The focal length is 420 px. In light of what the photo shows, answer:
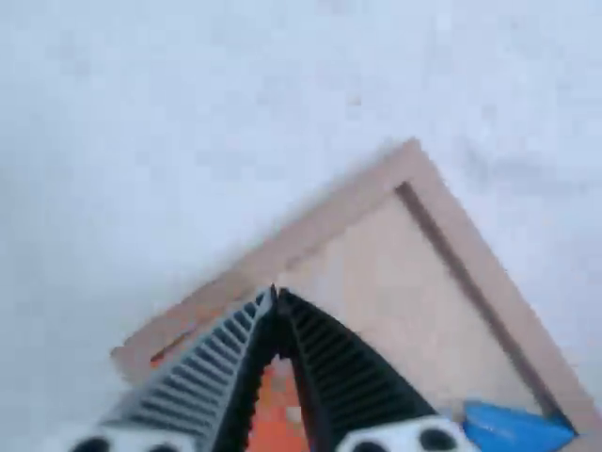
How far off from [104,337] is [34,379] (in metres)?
0.031

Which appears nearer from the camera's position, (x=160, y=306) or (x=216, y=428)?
(x=216, y=428)

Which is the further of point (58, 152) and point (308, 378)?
point (58, 152)

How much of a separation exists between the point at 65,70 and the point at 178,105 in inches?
1.60

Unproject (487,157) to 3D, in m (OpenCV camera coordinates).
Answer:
(0.062, -0.023, 0.142)

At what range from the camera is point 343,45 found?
0.462 ft

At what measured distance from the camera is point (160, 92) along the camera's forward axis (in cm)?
14.4

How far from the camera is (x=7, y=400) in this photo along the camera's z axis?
153mm

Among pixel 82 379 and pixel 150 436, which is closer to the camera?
pixel 150 436

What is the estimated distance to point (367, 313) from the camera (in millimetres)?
146

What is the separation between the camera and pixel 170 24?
14.3 cm

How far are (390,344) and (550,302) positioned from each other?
0.055 meters

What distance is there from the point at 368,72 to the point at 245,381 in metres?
0.104

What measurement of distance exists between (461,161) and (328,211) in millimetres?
47

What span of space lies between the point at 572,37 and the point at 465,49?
35 mm

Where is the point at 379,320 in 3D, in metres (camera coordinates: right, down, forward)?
(0.027, 0.032, 0.146)

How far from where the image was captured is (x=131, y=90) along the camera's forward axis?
14.5 cm

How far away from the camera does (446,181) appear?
0.469 feet

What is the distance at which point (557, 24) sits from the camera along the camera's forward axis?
138mm

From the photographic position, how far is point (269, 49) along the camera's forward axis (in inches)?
5.59

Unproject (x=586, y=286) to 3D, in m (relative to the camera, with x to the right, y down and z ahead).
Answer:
(0.096, 0.020, 0.143)
